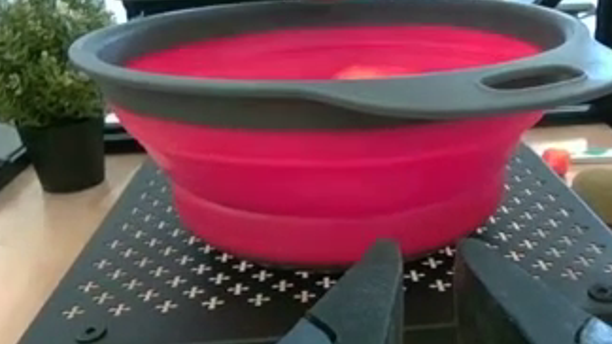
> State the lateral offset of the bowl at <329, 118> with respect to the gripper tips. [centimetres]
left: 2.0
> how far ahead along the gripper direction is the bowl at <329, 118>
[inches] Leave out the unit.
2.6
